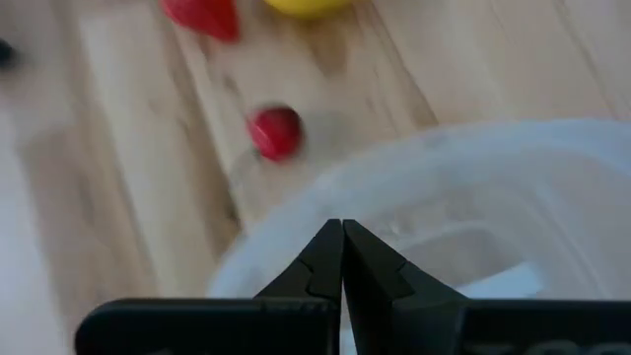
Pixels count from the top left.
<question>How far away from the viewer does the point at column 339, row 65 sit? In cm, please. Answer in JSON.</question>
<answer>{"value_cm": 14.7}</answer>
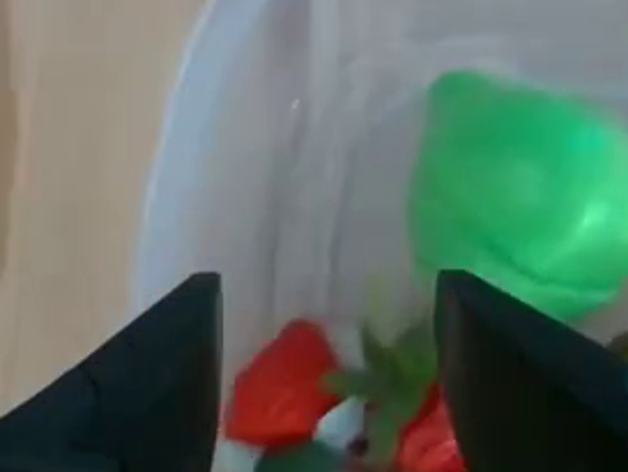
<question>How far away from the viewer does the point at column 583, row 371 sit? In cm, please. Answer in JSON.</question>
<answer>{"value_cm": 7.6}</answer>
